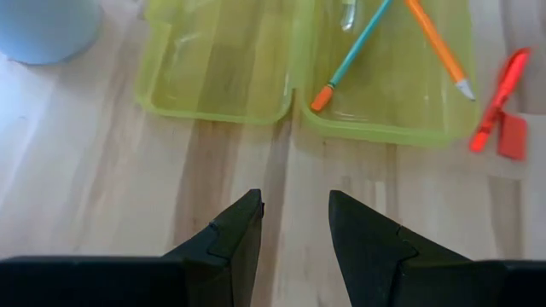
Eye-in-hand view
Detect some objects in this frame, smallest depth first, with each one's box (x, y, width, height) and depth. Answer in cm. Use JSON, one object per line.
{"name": "light blue cup", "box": [0, 0, 102, 65], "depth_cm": 22.5}
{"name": "red eraser", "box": [497, 113, 30, 47], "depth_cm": 25.3}
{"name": "red pen", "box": [470, 48, 61, 104], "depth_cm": 27.3}
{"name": "orange pen", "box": [405, 0, 70, 101], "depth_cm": 28.2}

